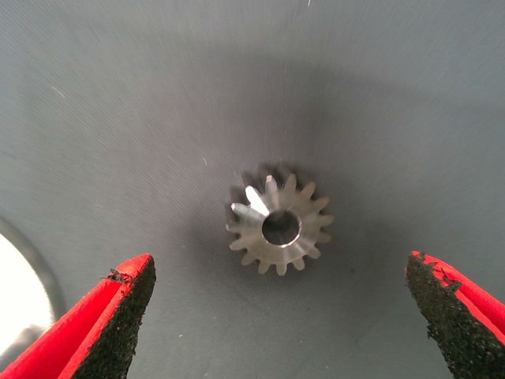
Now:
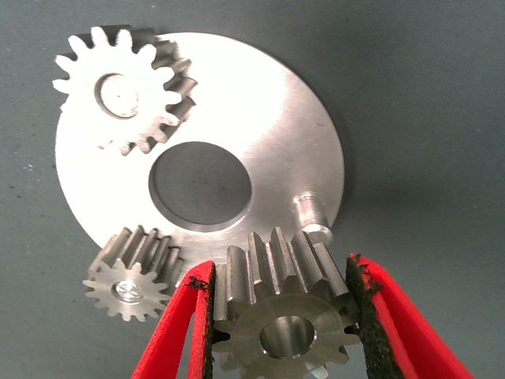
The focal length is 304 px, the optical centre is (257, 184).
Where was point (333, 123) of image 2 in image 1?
[30, 252]
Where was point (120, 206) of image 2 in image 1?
out of view
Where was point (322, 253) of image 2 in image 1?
on the gripper
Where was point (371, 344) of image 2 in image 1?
on the gripper
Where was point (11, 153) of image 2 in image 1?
out of view
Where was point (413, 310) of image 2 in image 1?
on the gripper
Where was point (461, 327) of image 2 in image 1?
out of view
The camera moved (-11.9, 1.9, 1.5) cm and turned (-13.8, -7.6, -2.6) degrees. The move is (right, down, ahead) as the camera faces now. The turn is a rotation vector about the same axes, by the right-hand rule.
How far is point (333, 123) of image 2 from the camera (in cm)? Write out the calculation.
In image 1: (30, 252)
Lens distortion: small
Corrected for the turn = (30, 252) rotated by (13.8, 7.6, 2.6) degrees = (90, 167)
Shift in x = 90 - 333 = -243 px
Pixels from centre = 90 - 257 = -167 px
Depth = (focal length * move right - pixels from centre * move ahead) / shift = (304 * (-11.9) - (-167) * 1.5) / (-243) = (-3617.6 - (-250.5)) / (-243) = -3367.1 / (-243) = 13.9 cm
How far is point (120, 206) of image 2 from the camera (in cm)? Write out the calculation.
In image 1: out of view, so can't triangulate
Depth ≈ 15.0 cm
